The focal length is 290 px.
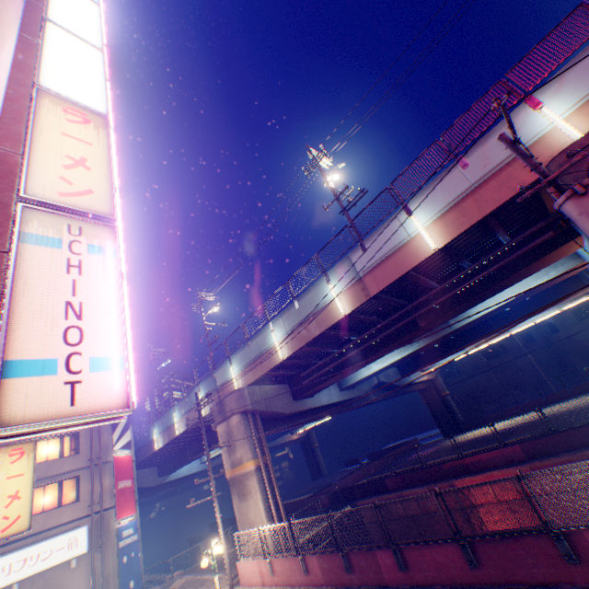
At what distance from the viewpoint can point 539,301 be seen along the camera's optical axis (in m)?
24.7

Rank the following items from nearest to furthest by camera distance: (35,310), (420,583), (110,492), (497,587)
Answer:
(35,310) → (497,587) → (420,583) → (110,492)

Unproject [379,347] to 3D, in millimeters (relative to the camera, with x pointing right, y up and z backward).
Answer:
(4806, -2987, -16625)

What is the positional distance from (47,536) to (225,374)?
47.2ft

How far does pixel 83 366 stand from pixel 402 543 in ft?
34.5

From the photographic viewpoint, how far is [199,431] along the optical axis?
90.8 ft

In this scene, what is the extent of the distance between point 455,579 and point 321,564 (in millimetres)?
5248

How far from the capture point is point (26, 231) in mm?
4344

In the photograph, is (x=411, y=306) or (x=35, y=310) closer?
(x=35, y=310)

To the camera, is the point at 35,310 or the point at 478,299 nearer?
the point at 35,310

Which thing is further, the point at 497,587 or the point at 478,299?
the point at 478,299

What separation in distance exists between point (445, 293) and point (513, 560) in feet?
32.6

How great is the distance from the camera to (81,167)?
18.6ft

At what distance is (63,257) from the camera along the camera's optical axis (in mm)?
4477

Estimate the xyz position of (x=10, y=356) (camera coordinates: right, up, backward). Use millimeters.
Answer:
(-3310, -724, -3434)

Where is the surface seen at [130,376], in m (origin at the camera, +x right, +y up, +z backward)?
(-2.29, -1.15, -4.11)

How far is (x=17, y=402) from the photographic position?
3252 mm

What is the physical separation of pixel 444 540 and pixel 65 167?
42.1ft

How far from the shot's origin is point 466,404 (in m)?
50.1

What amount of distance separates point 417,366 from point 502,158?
82.6 feet

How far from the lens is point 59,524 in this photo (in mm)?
18875

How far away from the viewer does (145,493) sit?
34.9 metres

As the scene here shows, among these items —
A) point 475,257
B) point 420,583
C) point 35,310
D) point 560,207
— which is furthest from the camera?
point 475,257
